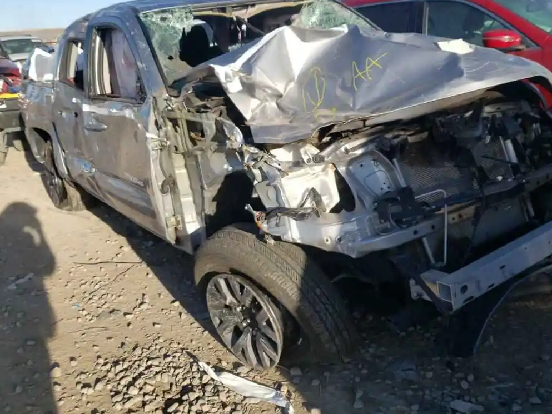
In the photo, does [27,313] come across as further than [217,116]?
Yes

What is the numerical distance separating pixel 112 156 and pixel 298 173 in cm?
191

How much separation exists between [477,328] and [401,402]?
55 cm

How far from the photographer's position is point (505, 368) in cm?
289

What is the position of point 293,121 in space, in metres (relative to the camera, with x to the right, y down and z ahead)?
(0.09, -0.43, 2.79)

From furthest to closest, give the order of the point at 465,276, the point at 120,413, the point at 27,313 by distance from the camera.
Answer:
the point at 27,313 > the point at 120,413 > the point at 465,276

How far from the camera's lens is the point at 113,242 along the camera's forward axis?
5.24 metres

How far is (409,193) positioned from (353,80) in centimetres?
67

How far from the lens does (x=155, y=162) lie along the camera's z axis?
11.6 ft

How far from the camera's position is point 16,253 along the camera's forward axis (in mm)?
5067

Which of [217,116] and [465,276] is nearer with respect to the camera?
[465,276]

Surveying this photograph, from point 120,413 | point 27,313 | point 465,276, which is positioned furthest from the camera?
point 27,313

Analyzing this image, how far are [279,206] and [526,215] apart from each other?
1490 mm

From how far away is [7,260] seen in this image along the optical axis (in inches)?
193

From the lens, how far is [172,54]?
3769mm

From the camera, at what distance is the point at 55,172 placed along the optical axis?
5.92 meters

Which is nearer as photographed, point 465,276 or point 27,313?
point 465,276

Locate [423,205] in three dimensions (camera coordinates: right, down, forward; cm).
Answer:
(70, -1, 262)

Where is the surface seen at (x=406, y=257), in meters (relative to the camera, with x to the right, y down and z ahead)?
(0.61, 0.24, 2.62)

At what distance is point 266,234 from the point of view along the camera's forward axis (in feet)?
9.29

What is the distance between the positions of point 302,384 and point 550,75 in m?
2.15

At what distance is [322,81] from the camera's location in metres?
2.92

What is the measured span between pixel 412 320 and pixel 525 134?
1447 millimetres
